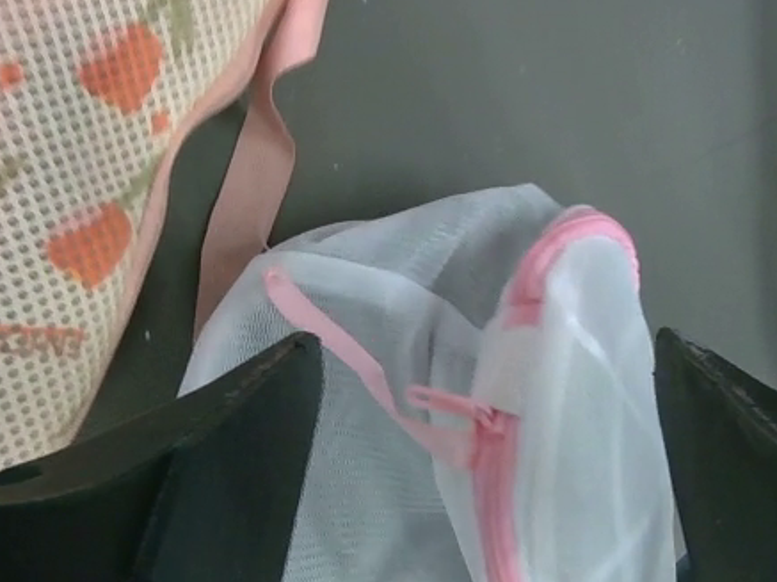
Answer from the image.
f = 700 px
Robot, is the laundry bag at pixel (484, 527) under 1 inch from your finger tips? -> no
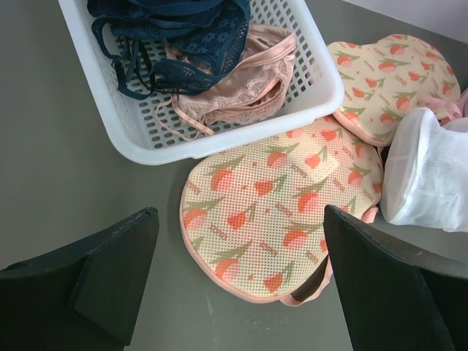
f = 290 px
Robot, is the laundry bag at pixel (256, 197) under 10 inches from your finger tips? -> yes
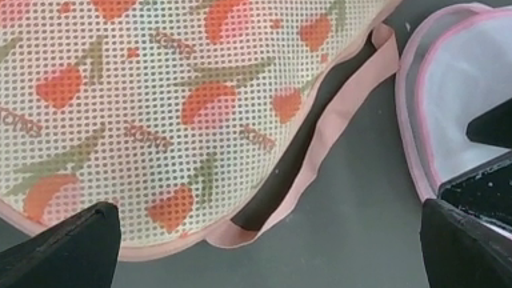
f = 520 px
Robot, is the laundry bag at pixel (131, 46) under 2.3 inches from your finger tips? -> no
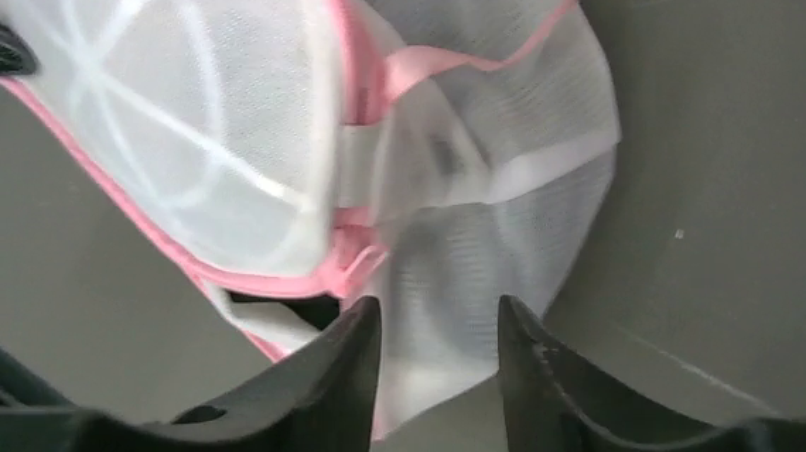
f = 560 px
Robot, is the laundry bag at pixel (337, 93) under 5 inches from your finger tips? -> yes
